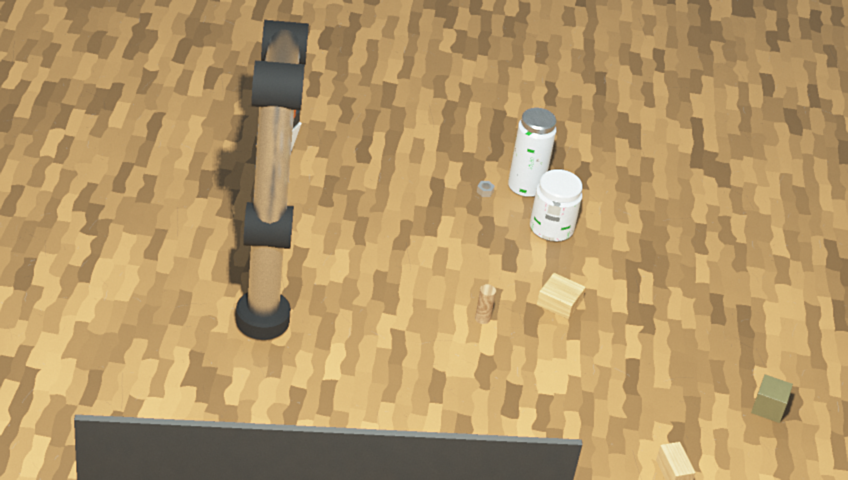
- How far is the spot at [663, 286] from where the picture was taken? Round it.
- It's about 2.7 m away.
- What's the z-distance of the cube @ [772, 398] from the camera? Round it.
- Depth: 2.5 m.
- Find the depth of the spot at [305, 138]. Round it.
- The camera is 2.9 m from the spot at [305, 138].
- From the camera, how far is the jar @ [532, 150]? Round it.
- The depth is 2.8 m.
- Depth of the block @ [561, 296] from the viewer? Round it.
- That's 2.6 m.
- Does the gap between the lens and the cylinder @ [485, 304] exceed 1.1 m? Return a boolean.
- true
